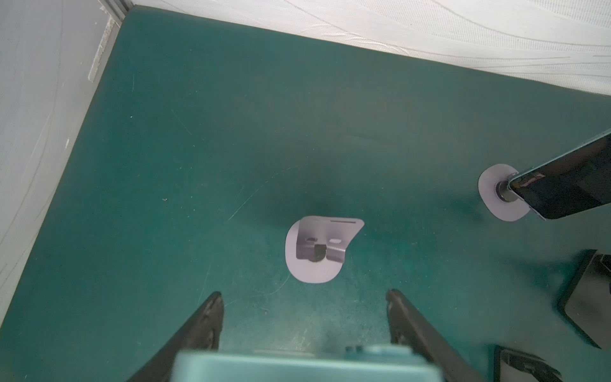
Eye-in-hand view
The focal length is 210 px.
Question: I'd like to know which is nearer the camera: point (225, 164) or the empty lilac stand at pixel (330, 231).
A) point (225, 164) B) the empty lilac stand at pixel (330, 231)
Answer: B

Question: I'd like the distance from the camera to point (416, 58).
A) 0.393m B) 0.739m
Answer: A

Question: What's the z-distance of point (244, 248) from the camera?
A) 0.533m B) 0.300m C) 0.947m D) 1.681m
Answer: B

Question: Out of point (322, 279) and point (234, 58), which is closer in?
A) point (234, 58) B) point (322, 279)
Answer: B

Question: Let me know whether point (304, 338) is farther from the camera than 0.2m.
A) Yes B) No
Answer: A

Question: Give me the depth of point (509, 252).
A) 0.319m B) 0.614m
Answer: A

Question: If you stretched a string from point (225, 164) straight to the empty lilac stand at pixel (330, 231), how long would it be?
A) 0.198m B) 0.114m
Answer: A

